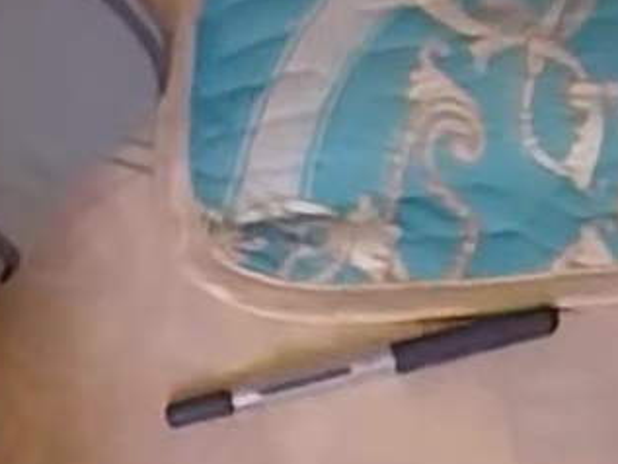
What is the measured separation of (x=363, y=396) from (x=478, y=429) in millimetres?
39

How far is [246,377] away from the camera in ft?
1.701

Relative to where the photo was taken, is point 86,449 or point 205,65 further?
point 205,65

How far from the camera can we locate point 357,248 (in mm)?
546

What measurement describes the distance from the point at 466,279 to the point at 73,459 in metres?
0.149

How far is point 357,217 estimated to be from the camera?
55.4 cm

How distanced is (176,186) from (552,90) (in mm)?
140

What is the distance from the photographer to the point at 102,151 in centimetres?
57.6

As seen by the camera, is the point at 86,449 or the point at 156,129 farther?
the point at 156,129

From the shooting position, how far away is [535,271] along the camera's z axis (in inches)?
21.32

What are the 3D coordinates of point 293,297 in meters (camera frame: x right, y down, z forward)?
(-0.005, 0.023, 0.538)

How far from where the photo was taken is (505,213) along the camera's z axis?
549 mm

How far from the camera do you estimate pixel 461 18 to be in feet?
1.867

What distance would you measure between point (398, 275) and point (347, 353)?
0.121ft

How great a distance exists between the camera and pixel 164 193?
0.569 metres

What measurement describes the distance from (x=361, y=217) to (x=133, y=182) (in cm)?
8.7

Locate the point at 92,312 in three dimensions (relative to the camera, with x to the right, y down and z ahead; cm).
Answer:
(-7.7, 2.9, 54.9)

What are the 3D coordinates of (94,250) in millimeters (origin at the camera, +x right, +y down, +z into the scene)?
(-79, 7, 565)

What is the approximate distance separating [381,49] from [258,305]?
0.106 meters

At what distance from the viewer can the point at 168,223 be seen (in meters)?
0.560
